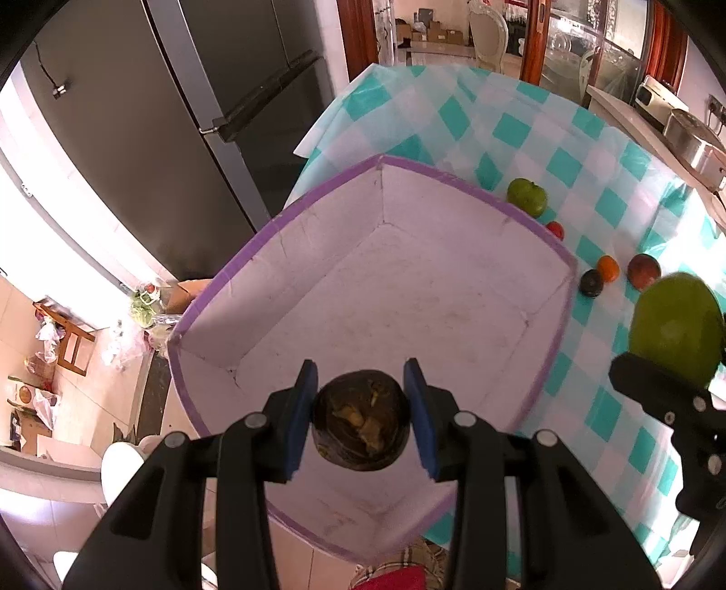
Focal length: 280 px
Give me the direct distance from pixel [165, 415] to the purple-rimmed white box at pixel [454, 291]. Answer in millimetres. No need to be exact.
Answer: 1441 millimetres.
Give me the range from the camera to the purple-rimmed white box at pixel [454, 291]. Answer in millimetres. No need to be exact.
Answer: 334 millimetres.
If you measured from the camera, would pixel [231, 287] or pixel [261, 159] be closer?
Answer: Pixel [231, 287].
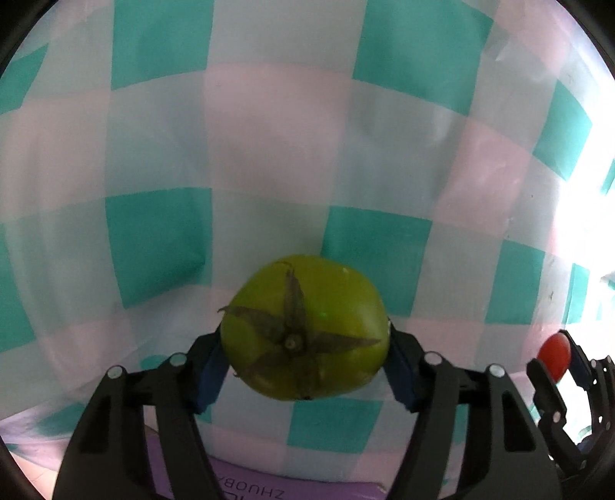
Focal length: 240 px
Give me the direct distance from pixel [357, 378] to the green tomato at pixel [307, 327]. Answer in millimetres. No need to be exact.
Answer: 30 millimetres.
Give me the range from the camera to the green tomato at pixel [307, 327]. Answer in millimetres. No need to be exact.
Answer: 77 millimetres.
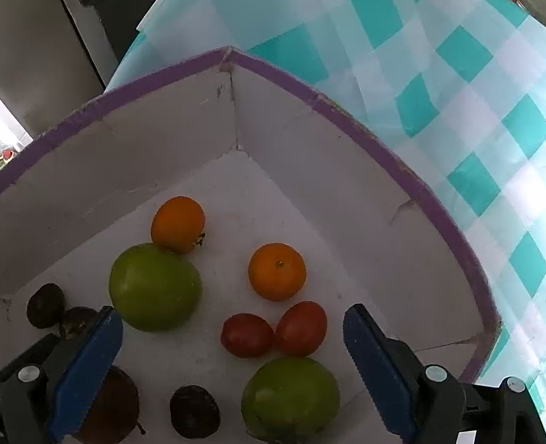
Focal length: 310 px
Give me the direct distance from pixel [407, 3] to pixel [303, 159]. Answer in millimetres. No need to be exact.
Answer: 189 millimetres.
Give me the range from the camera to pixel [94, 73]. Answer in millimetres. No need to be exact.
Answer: 472 millimetres.
